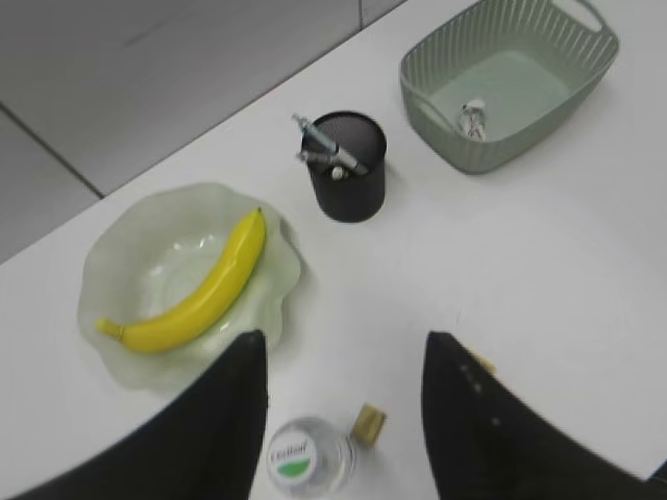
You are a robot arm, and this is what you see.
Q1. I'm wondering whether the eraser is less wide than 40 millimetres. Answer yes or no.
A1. Yes.

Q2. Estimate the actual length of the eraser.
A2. 35 millimetres.

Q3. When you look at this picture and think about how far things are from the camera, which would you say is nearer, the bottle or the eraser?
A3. The bottle.

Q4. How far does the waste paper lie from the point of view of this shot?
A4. 571 millimetres.

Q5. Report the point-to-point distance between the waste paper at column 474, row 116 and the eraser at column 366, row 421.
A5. 342 millimetres.

